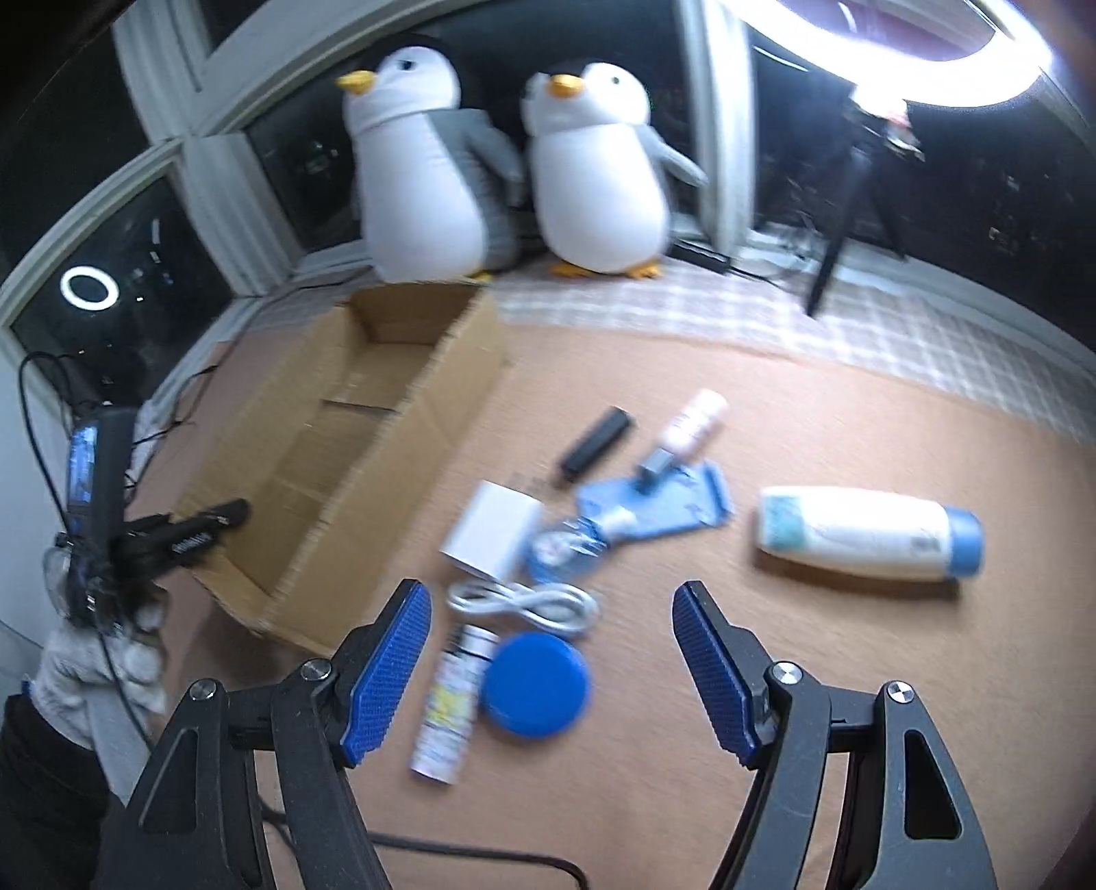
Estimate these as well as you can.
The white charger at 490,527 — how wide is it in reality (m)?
0.040 metres
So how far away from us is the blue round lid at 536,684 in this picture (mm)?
175 millimetres
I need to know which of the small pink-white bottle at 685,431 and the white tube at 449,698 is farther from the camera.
the small pink-white bottle
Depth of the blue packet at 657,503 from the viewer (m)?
0.223 metres
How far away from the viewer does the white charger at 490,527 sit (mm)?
214 millimetres
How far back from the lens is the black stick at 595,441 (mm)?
242 millimetres
